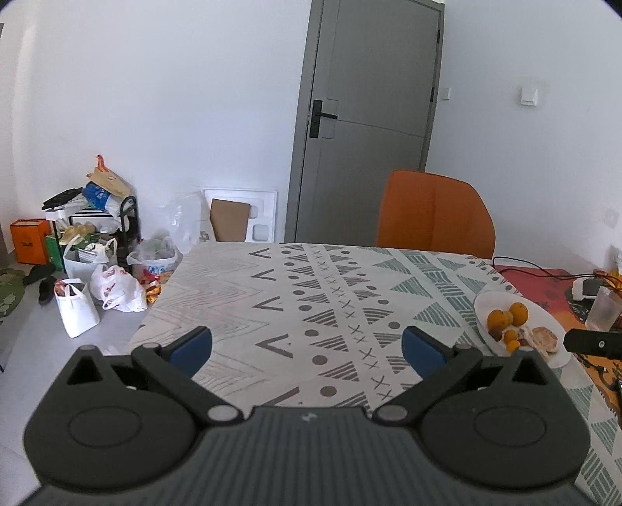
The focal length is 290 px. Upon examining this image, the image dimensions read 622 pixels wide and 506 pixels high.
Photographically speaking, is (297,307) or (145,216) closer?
(297,307)

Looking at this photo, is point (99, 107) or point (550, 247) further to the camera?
point (99, 107)

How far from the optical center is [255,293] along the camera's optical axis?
1.434 ft

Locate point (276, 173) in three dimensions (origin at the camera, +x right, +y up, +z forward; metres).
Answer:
(-0.193, 0.530, 1.701)

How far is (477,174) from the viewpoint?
1265 millimetres

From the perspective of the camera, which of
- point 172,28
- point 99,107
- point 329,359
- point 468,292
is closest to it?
point 329,359

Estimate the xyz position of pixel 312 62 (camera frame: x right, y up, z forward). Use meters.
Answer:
(0.021, 1.153, 1.404)

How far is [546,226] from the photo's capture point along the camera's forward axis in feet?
2.77

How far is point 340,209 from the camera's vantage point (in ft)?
6.06

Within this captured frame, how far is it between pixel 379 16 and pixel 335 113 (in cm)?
76.3

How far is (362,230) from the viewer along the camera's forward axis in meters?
1.93

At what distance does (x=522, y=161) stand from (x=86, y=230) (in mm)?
2402

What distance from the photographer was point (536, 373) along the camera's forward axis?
0.214 ft

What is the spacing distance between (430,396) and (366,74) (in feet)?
6.09

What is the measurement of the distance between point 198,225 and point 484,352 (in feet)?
5.00

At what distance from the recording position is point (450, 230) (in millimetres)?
919

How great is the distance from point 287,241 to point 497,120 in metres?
1.46

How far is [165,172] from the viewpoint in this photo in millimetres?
1586

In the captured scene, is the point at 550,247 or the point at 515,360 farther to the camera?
the point at 550,247

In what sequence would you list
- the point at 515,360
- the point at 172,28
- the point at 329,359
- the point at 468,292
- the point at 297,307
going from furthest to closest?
the point at 172,28 > the point at 468,292 > the point at 297,307 > the point at 329,359 > the point at 515,360

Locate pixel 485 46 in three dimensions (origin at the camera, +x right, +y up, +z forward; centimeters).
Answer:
(94.5, 114.4, 100.2)

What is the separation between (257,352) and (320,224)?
158.9 cm

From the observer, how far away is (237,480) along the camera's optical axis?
0.04 meters
